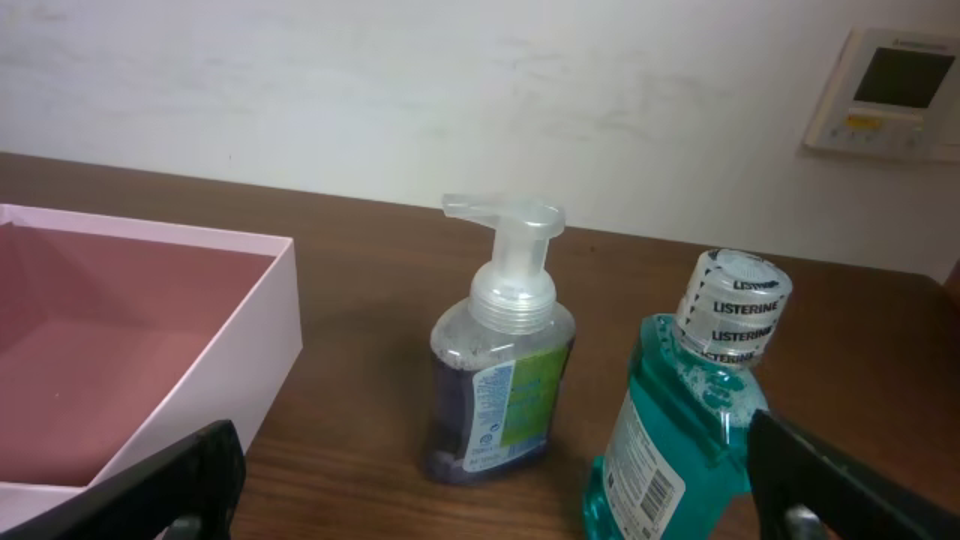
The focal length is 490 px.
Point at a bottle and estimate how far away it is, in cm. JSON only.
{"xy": [501, 336], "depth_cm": 23.2}
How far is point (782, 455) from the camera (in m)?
0.08
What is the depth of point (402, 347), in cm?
37.9
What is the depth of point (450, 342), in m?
0.23
